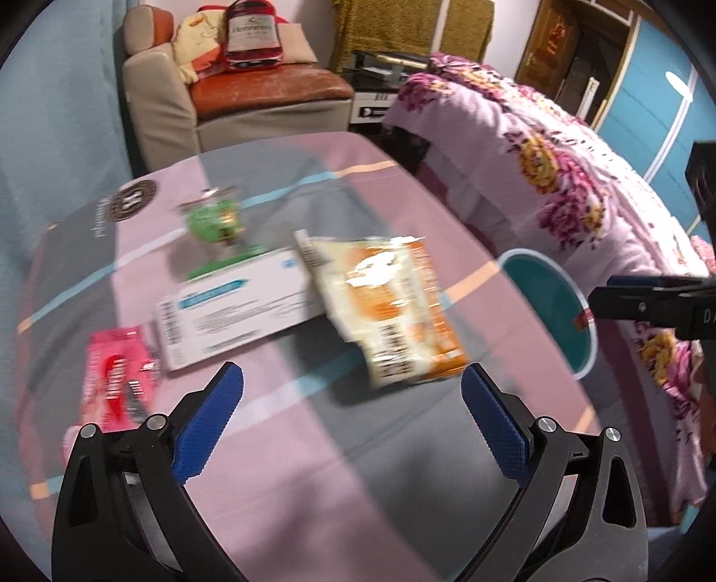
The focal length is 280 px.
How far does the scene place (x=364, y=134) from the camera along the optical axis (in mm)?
1398

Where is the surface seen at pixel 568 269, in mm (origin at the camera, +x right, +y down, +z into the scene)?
(412, -41, 398)

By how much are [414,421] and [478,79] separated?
898 millimetres

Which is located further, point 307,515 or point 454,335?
point 454,335

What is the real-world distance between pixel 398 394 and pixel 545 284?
404 mm

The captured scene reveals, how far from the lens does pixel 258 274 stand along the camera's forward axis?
0.683 feet

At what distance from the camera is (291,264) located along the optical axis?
21.6cm

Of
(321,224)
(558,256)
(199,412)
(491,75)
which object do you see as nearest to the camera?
(199,412)

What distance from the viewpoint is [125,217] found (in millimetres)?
253

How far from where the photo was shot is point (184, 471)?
0.054 metres

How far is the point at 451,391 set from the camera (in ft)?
0.650

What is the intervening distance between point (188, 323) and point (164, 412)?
0.073m

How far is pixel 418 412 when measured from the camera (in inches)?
7.36

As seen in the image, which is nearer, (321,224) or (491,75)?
(321,224)

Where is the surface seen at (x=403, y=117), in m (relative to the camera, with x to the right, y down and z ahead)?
(0.153, -0.498, 0.665)

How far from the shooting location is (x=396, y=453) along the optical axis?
16.8 centimetres

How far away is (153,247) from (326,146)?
0.281 metres

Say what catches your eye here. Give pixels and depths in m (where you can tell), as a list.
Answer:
- pink flowered cover (559, 179): 0.383 m
- round dark sticker (134, 202): 0.268 m
- pink wrapper (116, 381)
- white paper packet (232, 305): 0.194 m
- cloth-covered table (313, 470): 0.155 m
- teal bin (550, 314): 0.422 m
